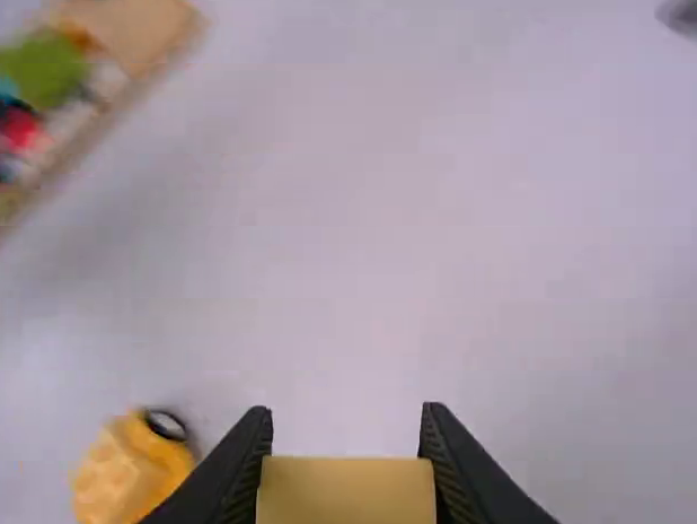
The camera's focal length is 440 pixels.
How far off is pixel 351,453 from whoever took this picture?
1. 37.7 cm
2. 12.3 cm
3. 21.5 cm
3. 21.5 cm
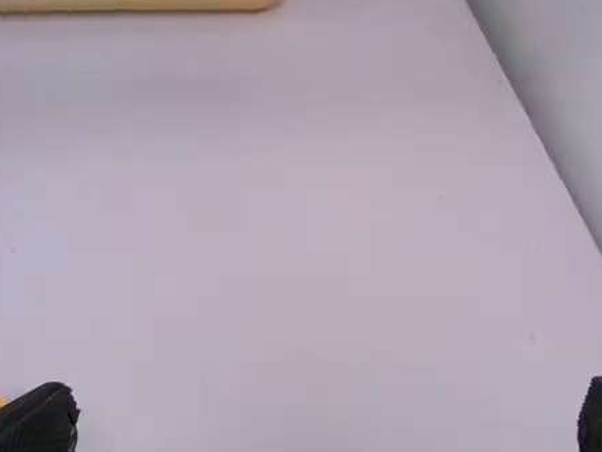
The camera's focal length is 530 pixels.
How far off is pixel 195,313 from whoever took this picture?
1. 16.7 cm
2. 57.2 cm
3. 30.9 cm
3. 30.9 cm
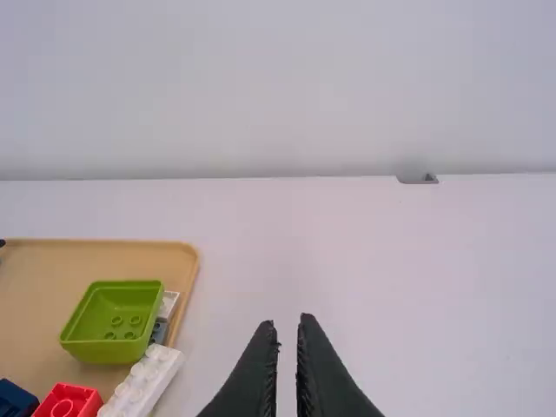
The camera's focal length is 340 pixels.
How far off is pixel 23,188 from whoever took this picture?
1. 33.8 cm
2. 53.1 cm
2. 53.1 cm
